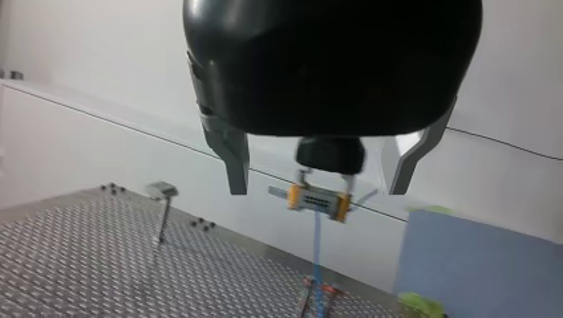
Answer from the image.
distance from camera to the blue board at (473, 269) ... 963 mm
